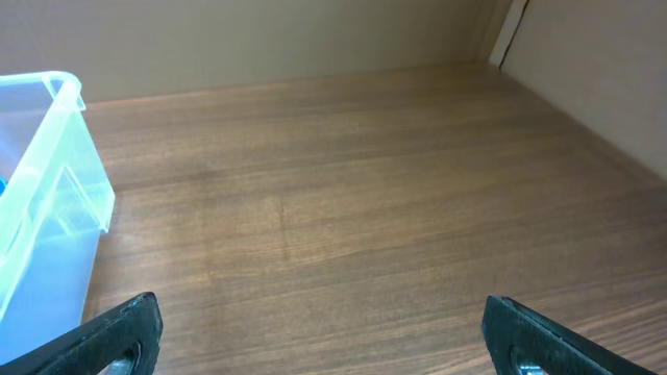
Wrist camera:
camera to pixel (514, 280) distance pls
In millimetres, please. Depth: 319 millimetres.
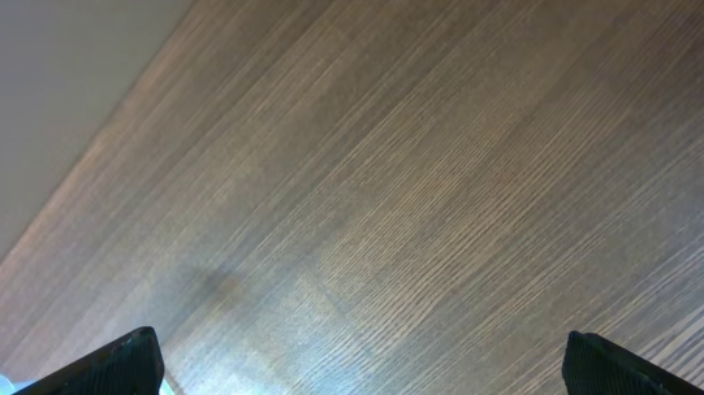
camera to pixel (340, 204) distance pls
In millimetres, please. Depth: 369 millimetres.
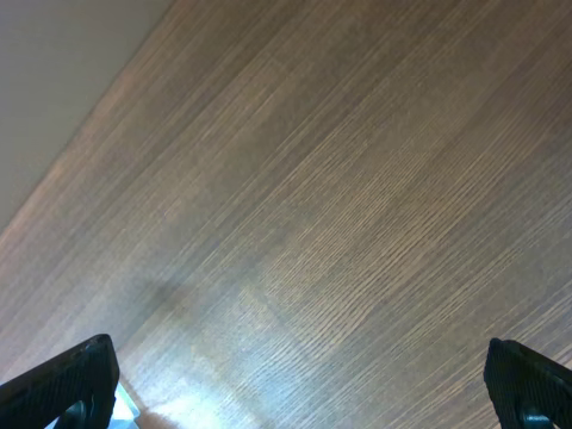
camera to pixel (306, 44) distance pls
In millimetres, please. Depth: 384 millimetres.
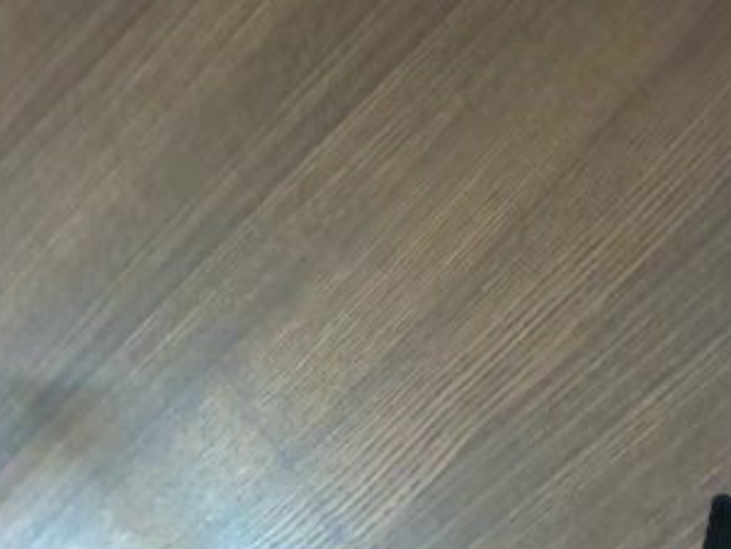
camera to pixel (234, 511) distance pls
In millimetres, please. Depth: 363 millimetres.
